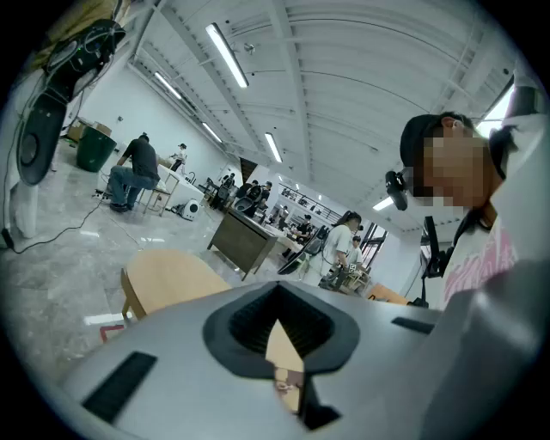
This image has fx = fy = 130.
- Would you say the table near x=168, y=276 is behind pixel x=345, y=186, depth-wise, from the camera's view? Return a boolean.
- False
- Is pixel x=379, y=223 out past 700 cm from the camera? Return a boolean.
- False
